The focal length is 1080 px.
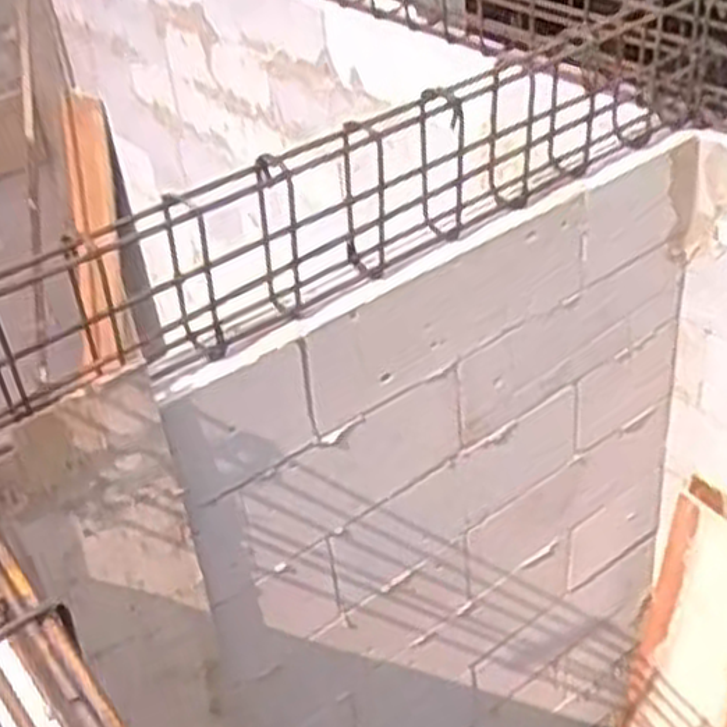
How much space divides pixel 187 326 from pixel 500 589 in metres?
1.113

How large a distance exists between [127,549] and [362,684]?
0.784m

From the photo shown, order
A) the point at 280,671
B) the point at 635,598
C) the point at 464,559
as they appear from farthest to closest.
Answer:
the point at 635,598 → the point at 464,559 → the point at 280,671

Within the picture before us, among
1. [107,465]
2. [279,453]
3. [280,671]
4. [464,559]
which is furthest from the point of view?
[464,559]

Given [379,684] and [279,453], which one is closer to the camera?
[279,453]

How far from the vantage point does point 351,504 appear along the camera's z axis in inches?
74.86

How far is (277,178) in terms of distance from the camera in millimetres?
1541

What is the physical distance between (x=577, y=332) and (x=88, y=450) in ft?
3.280

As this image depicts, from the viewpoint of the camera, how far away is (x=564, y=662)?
9.202 feet

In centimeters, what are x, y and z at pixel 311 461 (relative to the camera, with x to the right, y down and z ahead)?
(-8.6, 16.2, 178.2)

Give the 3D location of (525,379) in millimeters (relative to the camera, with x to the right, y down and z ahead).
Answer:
(308, 30, 2058)

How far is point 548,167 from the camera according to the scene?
77.23 inches

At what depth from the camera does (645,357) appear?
232.9cm

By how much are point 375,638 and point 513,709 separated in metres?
0.734

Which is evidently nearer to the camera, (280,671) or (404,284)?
(404,284)

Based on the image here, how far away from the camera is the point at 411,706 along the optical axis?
236.0 cm

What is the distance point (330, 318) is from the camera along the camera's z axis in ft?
5.570

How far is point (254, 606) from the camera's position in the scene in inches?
73.74

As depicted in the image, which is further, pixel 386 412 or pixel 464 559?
pixel 464 559

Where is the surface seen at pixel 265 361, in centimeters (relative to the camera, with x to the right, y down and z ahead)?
(-14.8, -0.3, 162.4)

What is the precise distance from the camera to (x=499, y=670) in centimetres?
260.1

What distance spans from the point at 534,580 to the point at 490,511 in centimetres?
34.2

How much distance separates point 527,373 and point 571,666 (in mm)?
1130
